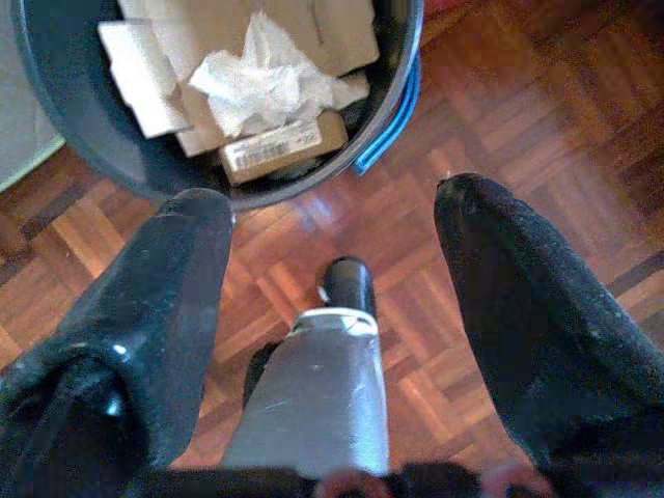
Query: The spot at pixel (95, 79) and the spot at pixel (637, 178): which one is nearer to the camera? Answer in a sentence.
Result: Looking at the spot at pixel (95, 79) and the spot at pixel (637, 178), the camera sits closer to the spot at pixel (95, 79).
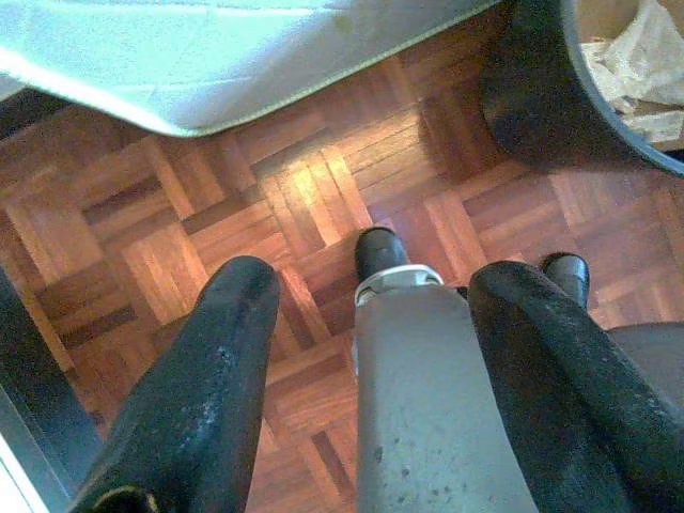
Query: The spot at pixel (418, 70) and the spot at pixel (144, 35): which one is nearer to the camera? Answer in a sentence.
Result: Looking at the spot at pixel (418, 70) and the spot at pixel (144, 35), the camera sits closer to the spot at pixel (144, 35).
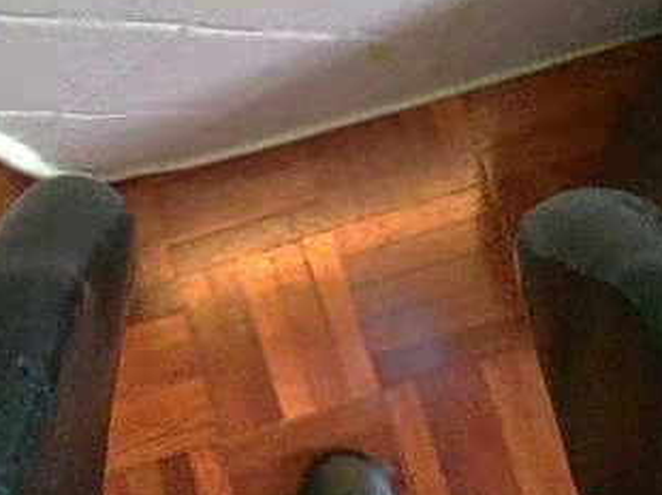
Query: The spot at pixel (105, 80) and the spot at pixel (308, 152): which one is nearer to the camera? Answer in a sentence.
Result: Looking at the spot at pixel (105, 80) and the spot at pixel (308, 152), the camera sits closer to the spot at pixel (105, 80).
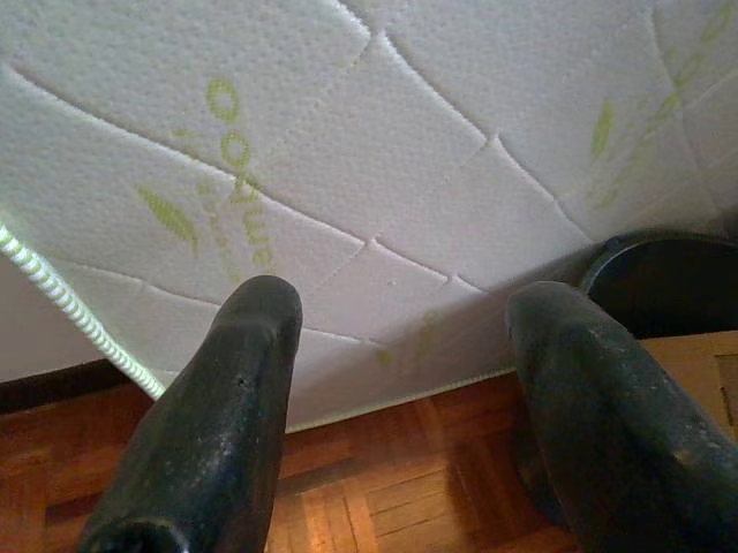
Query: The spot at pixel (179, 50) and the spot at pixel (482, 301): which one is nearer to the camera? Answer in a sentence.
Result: Looking at the spot at pixel (179, 50) and the spot at pixel (482, 301), the camera sits closer to the spot at pixel (179, 50).
